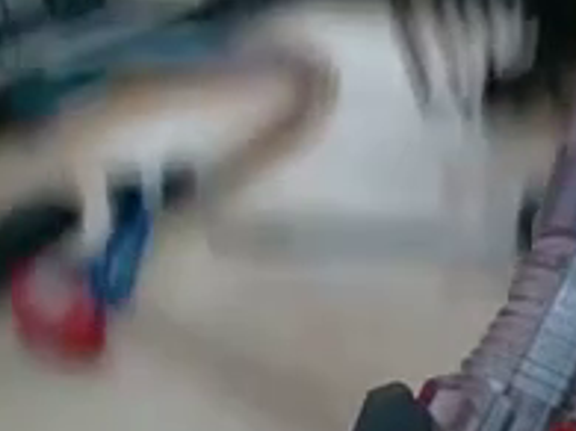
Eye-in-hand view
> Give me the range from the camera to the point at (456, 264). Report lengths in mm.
About 354 millimetres.
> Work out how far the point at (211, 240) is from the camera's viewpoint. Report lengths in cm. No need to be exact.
About 44 centimetres.
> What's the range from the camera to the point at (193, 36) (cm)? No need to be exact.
About 74 centimetres.
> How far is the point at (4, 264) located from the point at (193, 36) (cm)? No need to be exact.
About 35 centimetres.
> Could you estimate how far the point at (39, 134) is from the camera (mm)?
About 663 millimetres.
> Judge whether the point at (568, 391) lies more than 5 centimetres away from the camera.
Yes.
